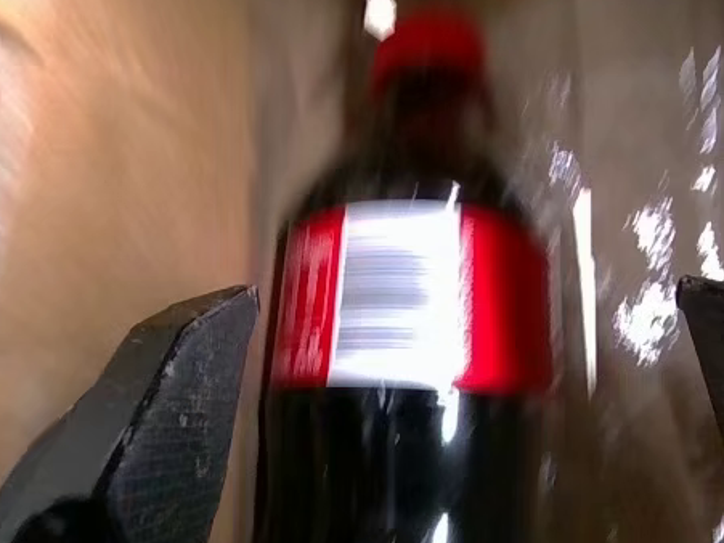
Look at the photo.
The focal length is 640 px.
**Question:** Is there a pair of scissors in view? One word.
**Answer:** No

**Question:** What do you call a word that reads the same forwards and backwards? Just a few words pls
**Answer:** A palindrome

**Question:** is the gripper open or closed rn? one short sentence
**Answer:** The gripper is open, with its fingers wide apart.

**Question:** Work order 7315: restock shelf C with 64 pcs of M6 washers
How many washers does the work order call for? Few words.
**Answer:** 64 pcs

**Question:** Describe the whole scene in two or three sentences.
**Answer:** A dark bottle with a red cap and a red and white label stands between two dark gripper fingers, blurred by motion. To the left is a plain tan-brown surface. On the right is a shiny, greyish-brown surface with bright reflections.

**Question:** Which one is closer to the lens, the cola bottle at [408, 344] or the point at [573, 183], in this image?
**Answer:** the cola bottle at [408, 344]

